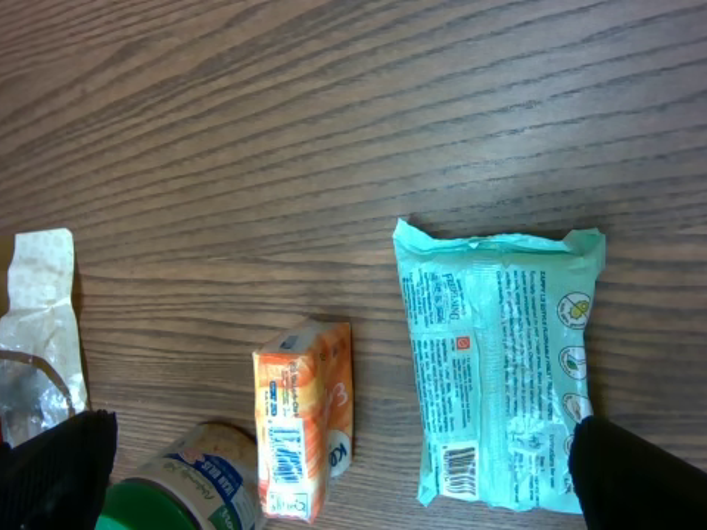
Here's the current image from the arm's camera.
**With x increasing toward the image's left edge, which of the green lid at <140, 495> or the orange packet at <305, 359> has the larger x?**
The green lid.

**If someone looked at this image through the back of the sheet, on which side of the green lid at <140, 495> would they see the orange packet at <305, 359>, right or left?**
Left.

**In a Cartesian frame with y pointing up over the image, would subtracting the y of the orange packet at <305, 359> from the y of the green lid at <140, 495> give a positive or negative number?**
Negative.

